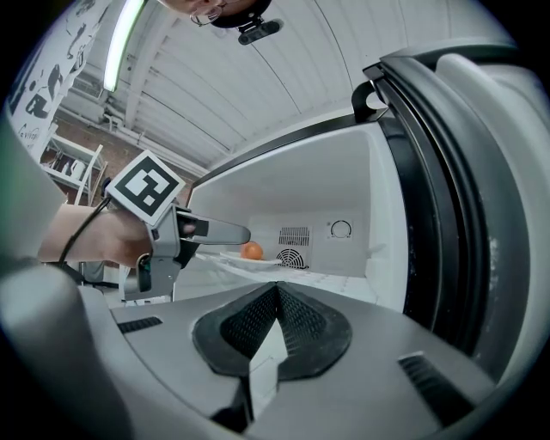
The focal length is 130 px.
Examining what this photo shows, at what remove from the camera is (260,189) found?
23.3 cm

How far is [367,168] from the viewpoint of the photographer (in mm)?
128

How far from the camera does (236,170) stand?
0.186 meters

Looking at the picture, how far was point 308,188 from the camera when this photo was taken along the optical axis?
0.206 m

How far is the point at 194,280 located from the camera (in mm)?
257

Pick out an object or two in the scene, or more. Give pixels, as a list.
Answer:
- plate (258, 265)

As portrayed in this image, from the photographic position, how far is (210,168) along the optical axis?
2469mm

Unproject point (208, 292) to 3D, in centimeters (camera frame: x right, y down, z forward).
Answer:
(-16.8, 18.7, 27.6)

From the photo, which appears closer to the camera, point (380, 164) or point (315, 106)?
point (380, 164)

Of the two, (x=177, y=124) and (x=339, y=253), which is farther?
(x=177, y=124)

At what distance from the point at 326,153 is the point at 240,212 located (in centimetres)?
29.7

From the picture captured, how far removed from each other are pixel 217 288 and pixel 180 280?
96 mm

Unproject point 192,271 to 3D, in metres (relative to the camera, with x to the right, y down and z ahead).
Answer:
(-0.192, 0.124, 0.257)

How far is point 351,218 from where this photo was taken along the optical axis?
24.5cm

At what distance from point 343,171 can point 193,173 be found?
2.883 meters

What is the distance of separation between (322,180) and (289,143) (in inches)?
2.96

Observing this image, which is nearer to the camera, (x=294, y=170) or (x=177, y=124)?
(x=294, y=170)

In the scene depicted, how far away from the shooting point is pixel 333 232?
0.860ft
